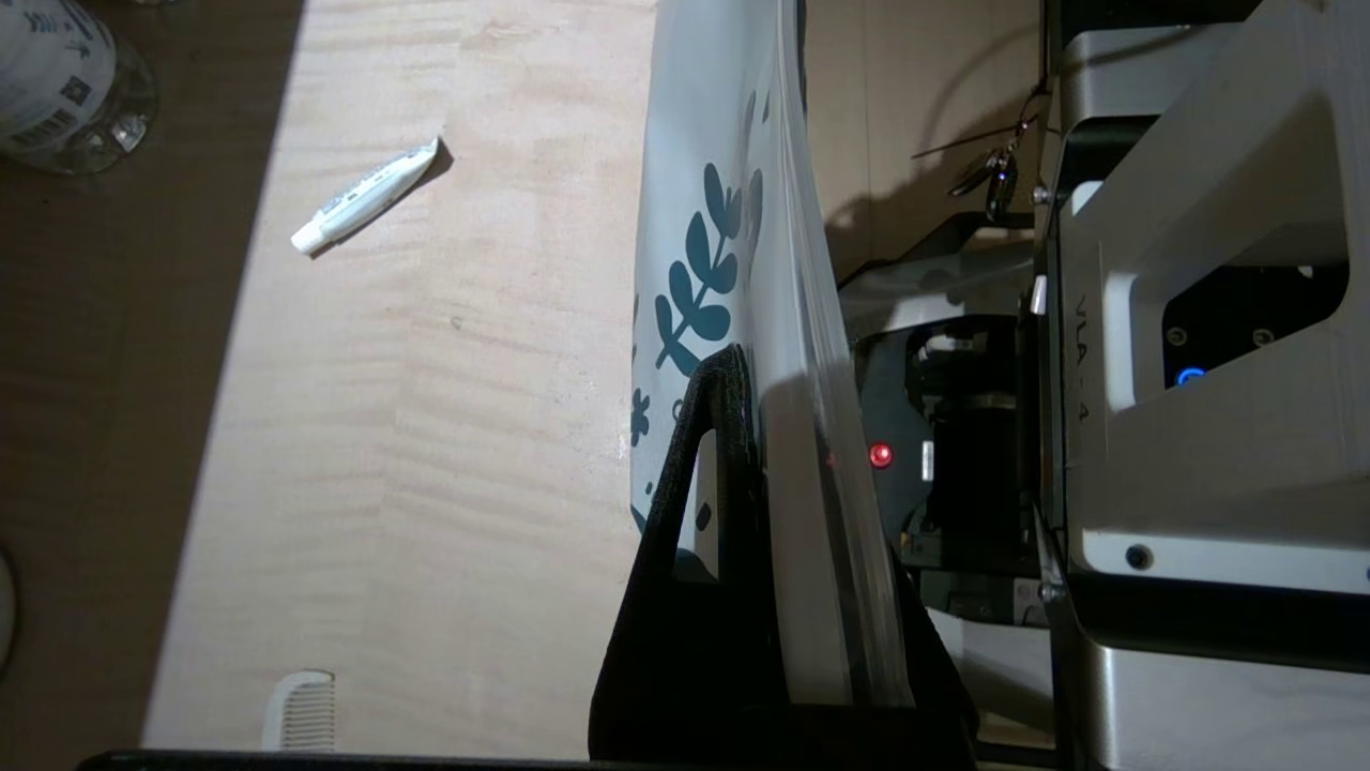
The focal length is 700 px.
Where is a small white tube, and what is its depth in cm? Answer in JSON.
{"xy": [364, 200], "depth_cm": 27.9}
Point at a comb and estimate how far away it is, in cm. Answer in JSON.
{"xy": [301, 708], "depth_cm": 24.9}
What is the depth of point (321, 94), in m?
0.304
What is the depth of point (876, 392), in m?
0.766
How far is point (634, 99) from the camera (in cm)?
28.6
